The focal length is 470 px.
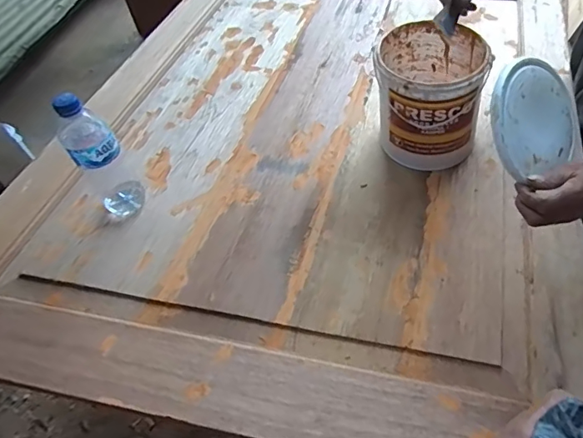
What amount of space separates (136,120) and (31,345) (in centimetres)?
46.5

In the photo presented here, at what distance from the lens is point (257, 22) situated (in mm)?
1174

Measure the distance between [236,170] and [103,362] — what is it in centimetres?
35.0

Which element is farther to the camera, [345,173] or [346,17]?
[346,17]

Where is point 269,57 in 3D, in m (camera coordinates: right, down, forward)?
(-0.048, -0.379, 1.070)

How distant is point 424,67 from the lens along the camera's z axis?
0.82 meters

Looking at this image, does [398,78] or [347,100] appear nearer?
[398,78]

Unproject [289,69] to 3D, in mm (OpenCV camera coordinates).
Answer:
(-2, -339, 1035)

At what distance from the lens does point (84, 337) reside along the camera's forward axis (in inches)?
28.43

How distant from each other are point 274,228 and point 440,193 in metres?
0.28

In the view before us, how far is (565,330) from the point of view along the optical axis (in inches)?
23.71

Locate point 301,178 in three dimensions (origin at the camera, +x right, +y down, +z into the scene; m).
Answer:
(0.022, -0.075, 0.841)

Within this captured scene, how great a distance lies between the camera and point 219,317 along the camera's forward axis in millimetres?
714

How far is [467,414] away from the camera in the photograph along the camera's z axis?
58.0 cm

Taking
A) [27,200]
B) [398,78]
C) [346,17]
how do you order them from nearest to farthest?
[398,78]
[27,200]
[346,17]

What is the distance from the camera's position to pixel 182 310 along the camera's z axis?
28.95 inches

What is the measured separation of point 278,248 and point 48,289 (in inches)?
13.19

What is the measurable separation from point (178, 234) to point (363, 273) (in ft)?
1.01

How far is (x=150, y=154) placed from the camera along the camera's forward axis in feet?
3.03

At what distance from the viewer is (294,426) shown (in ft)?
2.01

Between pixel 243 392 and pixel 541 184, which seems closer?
pixel 541 184

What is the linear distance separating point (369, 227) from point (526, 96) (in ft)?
1.04

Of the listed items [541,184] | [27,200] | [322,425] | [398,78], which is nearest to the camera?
[541,184]
